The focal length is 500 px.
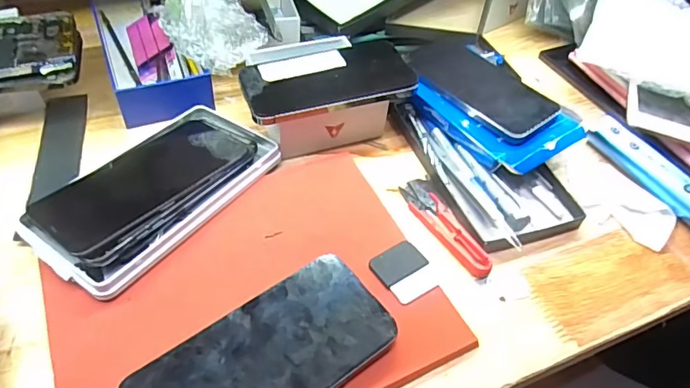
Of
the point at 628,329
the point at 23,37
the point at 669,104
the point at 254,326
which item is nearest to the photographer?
the point at 254,326

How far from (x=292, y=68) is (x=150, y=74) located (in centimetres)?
15.8

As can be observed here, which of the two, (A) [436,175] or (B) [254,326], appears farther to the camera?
(A) [436,175]

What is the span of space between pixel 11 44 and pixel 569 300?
18.84 inches

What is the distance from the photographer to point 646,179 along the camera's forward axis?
0.435 m

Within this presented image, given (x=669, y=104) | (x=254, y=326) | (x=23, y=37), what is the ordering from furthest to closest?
(x=669, y=104) > (x=23, y=37) > (x=254, y=326)

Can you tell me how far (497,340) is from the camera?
0.344m

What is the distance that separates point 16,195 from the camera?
387mm

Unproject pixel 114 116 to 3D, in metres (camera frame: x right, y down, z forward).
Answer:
(-0.211, -0.071, 0.463)

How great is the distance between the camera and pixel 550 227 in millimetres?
408

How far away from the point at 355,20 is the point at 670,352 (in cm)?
74.3

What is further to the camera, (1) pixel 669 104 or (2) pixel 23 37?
(1) pixel 669 104

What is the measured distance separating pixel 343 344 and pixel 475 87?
0.265 metres

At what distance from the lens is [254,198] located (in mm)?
398

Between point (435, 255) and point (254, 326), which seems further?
point (435, 255)

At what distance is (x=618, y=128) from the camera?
1.485ft

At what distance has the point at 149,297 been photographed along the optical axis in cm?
33.7

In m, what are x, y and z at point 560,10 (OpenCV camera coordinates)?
(0.241, -0.205, 0.563)

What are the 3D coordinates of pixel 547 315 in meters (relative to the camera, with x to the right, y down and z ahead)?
(0.144, 0.087, 0.359)

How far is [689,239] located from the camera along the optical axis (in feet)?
1.349

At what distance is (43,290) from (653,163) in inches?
18.98

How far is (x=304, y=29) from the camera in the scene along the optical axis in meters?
0.561

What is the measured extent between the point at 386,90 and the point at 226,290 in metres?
0.204
